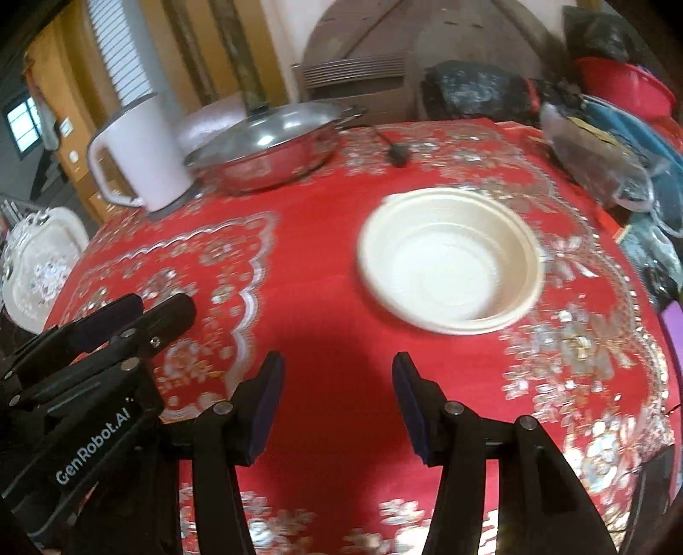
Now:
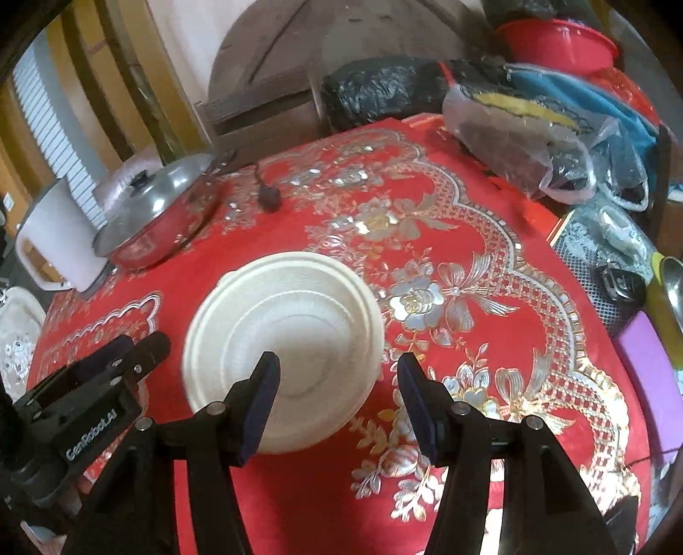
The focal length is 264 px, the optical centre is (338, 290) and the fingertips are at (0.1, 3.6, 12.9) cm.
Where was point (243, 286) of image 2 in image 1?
[411, 207]
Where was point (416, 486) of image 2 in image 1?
[550, 388]
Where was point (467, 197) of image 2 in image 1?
[558, 194]
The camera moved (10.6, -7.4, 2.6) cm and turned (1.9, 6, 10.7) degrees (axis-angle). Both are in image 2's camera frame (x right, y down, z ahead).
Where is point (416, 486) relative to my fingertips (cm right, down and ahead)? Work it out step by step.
Match in image 1: (550, 388)
Lens distortion: too large to triangulate
Estimated depth ≈ 12.8 cm
Right of the camera ≈ 5.0 cm
Down from the camera ≈ 12.4 cm
From the fingertips = (right, down, depth) - fingertips = (5.0, 12.4, 12.8) - (0.1, 3.6, 12.9) = (4.9, 8.8, -0.1) cm
Is that point where the fingertips would close? no
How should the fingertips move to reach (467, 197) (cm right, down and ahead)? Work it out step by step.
Match in image 1: (558, 194)
Lens distortion: too large to triangulate
Estimated depth ≈ 26.9 cm
Right of the camera ≈ 15.0 cm
Down from the camera ≈ -10.8 cm
From the fingertips = (right, down, depth) - fingertips = (15.0, -10.8, 26.9) - (0.1, 3.6, 12.9) = (14.9, -14.4, 14.0) cm
Is that point where the fingertips would close? no
